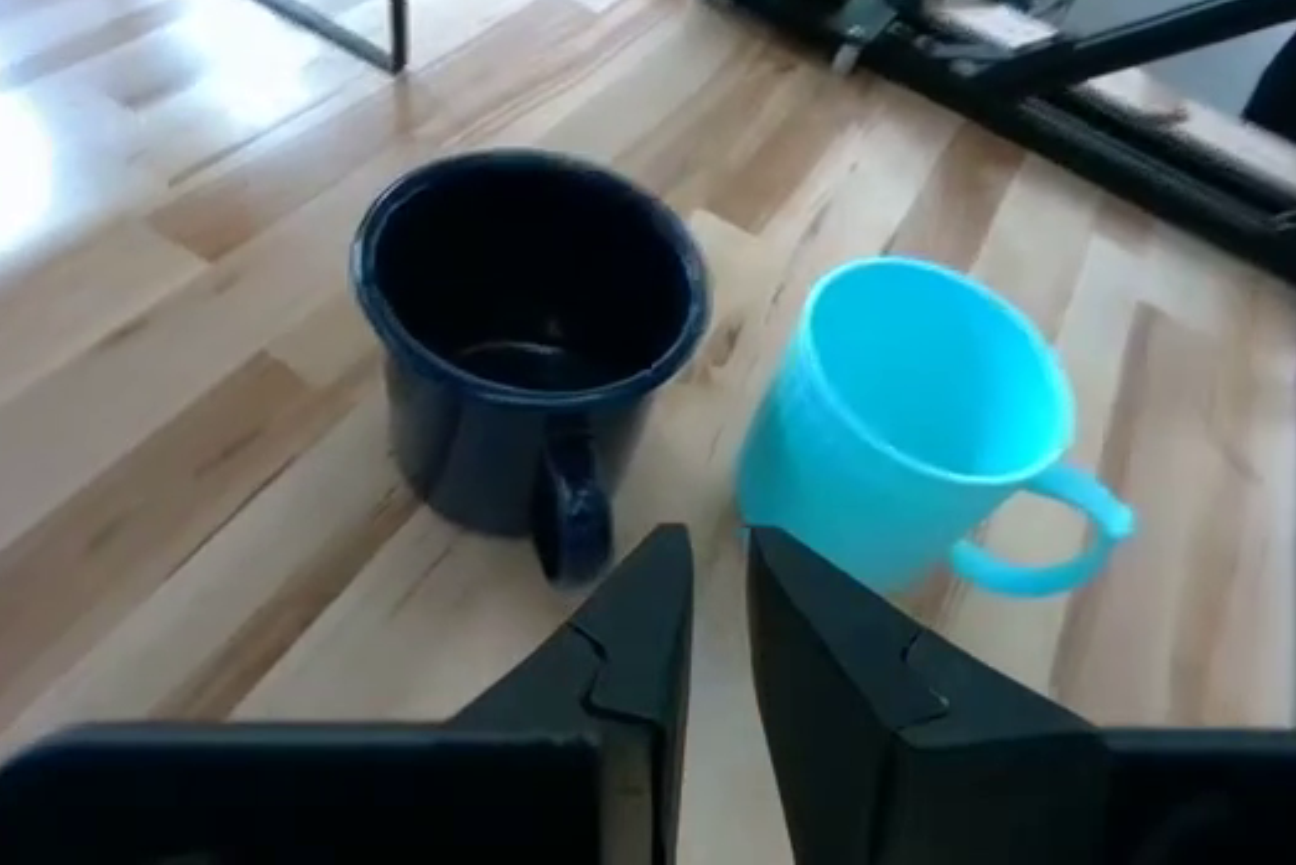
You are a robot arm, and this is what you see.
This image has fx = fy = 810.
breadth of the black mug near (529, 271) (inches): 3.5
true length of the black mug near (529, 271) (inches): 4.9
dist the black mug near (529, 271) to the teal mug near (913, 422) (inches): 6.0
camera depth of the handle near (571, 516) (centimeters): 21.3
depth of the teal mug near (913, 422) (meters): 0.299
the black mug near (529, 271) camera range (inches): 11.5
